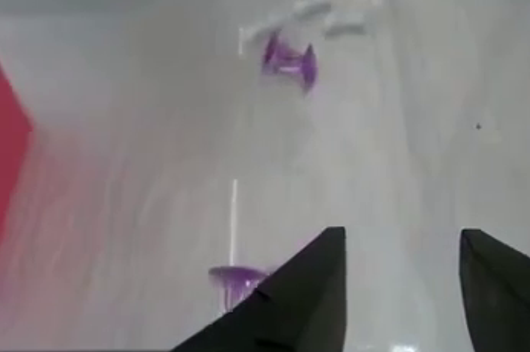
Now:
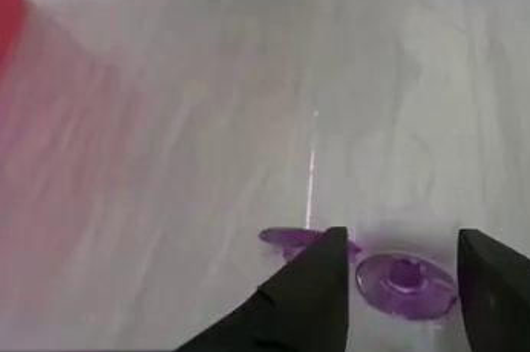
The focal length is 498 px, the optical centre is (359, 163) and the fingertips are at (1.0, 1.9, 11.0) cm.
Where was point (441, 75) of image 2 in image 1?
[316, 157]
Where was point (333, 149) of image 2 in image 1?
[252, 211]
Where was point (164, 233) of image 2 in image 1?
[146, 278]
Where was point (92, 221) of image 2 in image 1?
[97, 273]
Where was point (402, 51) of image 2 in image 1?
[291, 142]
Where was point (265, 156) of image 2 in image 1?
[209, 220]
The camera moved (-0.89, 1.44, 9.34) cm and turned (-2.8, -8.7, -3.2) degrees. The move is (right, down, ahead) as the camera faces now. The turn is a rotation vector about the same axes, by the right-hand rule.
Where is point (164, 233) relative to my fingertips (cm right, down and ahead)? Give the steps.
Same point in image 1: (146, 278)
Lens distortion: small
With the camera's turn undone = (146, 278) rotated by (2.8, 8.7, 3.2) degrees = (227, 238)
Shift in x = 227 - 164 = 63 px
Pixels from centre = 227 - 359 = -132 px
Depth = (focal length · move right - pixels from centre · move ahead) / shift = (498 · (-0.89) - (-132) · 9.34) / 63 = (-443.22 - (-1232.88)) / 63 = 789.66 / 63 = 12.5 cm
Right of the camera = (x - centre x) · depth / focal length = (164 - 359) · 12.5 / 498 = -4.9 cm
Down from the camera = (y - centre y) · depth / focal length = (233 - 163) · 12.5 / 498 = 1.8 cm
Offset = (right, down, depth) - fingertips = (-4.9, 1.8, 12.5) - (1.0, 1.9, 11.0) = (-5.9, -0.1, 1.5) cm
Is that point where the fingertips would close? no
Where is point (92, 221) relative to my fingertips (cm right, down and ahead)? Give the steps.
Same point in image 1: (97, 273)
Lens distortion: small
With the camera's turn undone = (97, 273) rotated by (2.8, 8.7, 3.2) degrees = (184, 230)
Shift in x = 184 - 92 = 92 px
Pixels from centre = 184 - 359 = -175 px
Depth = (focal length · move right - pixels from centre · move ahead) / shift = (498 · (-0.89) - (-175) · 9.34) / 92 = (-443.22 - (-1634.5)) / 92 = 1191.28 / 92 = 12.9 cm
Right of the camera = (x - centre x) · depth / focal length = (92 - 359) · 12.9 / 498 = -6.9 cm
Down from the camera = (y - centre y) · depth / focal length = (221 - 163) · 12.9 / 498 = 1.5 cm
Offset = (right, down, depth) - fingertips = (-6.9, 1.5, 12.9) - (1.0, 1.9, 11.0) = (-7.9, -0.4, 1.9) cm
Is that point where the fingertips would close? no
